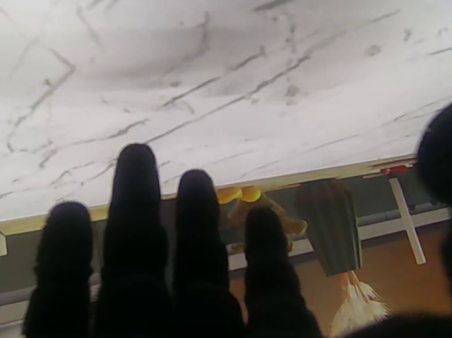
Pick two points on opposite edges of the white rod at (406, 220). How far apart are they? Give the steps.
Actual size ≈ 18.8 cm
Opposite edges: (392, 177), (421, 263)
Size in pixels = √((421 - 392)² + (263 - 177)²) = 91 px
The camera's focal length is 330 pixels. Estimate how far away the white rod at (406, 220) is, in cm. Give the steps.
Depth = focal length · actual size / size in pixels = 330 · 18.8 / 91 = 68.2 cm
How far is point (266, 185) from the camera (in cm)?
62.3
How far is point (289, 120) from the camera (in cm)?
22.1
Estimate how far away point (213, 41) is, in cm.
12.7
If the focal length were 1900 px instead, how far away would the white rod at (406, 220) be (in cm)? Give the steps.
Depth = focal length · actual size / size in pixels = 1900 · 18.8 / 91 = 392.5 cm
